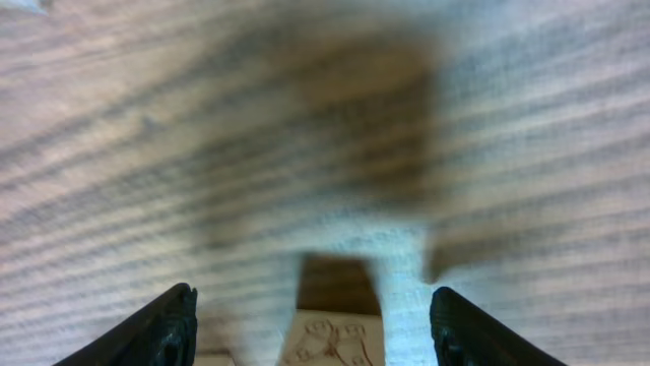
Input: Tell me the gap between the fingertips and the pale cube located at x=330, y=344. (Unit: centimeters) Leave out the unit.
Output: 1.5
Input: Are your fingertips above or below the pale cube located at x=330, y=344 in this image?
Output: above
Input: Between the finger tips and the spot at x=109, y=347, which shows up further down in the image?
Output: the spot at x=109, y=347
